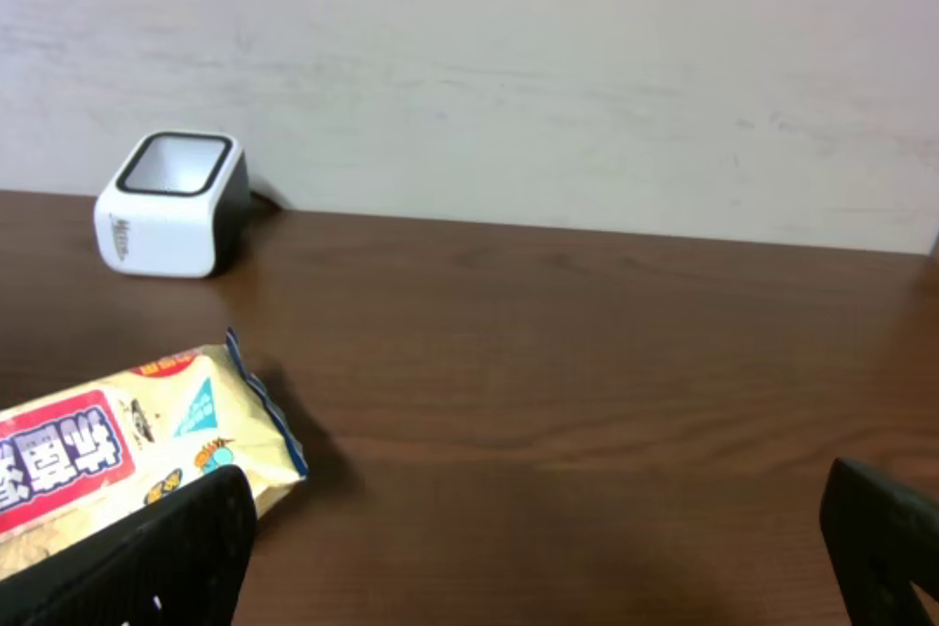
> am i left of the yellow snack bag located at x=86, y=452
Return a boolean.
False
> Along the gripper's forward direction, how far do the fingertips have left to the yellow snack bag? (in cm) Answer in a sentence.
In the gripper's forward direction, the gap from the tips to the yellow snack bag measures 11.0 cm.
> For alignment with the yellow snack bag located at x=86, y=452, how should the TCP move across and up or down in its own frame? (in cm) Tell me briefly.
Shift 18.1 cm left and 7.7 cm down.
